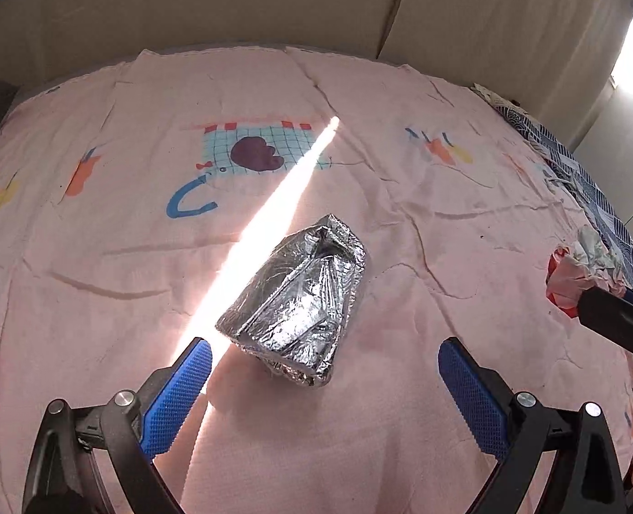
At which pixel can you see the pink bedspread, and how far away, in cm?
(96, 262), 14.8 cm

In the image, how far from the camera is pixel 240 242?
17.9cm

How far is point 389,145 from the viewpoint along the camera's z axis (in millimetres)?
287

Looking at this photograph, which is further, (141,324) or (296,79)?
(296,79)

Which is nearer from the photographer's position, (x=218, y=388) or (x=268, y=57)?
(x=218, y=388)

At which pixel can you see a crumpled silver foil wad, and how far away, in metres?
[297, 302], 0.112 metres

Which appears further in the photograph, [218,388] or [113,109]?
[113,109]

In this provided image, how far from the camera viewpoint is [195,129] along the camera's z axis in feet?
0.81

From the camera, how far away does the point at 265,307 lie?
109 millimetres

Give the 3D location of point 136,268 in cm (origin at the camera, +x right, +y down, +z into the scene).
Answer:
(-11.5, 0.7, 15.3)

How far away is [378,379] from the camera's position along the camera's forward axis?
14.3 cm

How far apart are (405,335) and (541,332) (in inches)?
5.75

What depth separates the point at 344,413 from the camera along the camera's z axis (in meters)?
0.13

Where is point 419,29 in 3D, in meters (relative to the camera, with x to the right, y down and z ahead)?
(0.263, -0.598, 0.515)

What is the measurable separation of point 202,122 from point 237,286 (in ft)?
0.66

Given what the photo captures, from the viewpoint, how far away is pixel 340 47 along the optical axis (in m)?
0.55

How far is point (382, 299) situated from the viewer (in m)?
0.17

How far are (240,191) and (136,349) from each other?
135mm

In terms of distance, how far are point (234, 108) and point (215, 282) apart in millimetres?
228
